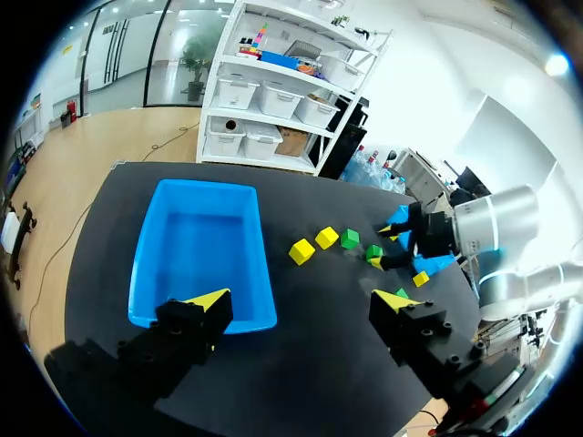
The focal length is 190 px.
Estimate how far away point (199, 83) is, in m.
1.951
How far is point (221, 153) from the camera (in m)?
1.426
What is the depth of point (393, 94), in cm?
167.9
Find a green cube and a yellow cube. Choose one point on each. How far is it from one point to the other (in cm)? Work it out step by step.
Green cube: pixel (349, 238), depth ~ 38.4 cm
Yellow cube: pixel (302, 250), depth ~ 32.9 cm
Gap across the image ~ 9.7 cm
Depth gap = 38.4 - 32.9 = 5.5 cm
Straight-line distance = sqrt(gap across the image**2 + depth gap**2) = sqrt(9.7**2 + 5.5**2) = 11.2 cm
